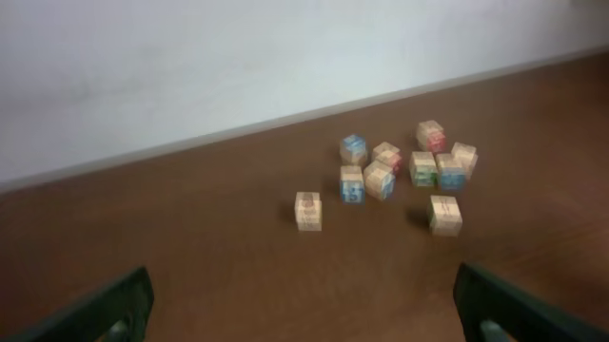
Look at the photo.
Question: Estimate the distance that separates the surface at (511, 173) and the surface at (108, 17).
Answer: 62.8 centimeters

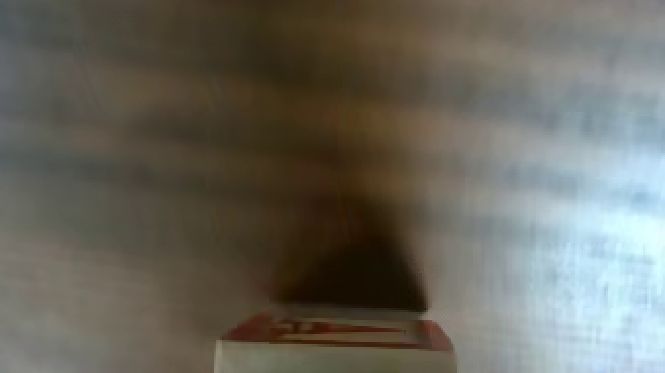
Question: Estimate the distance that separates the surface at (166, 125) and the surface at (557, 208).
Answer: 5.6 centimeters

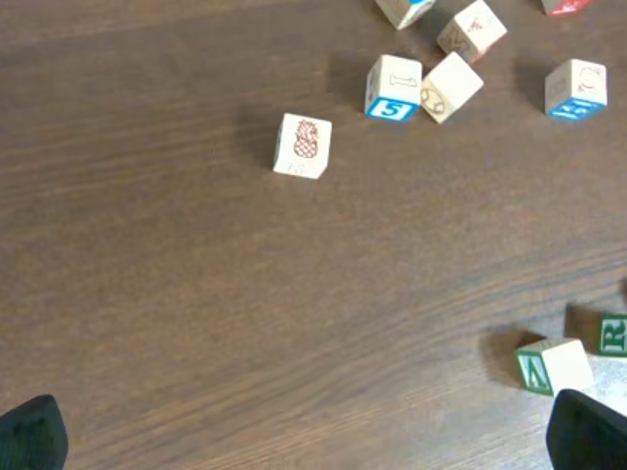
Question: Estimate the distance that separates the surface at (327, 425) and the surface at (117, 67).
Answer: 26.8 centimeters

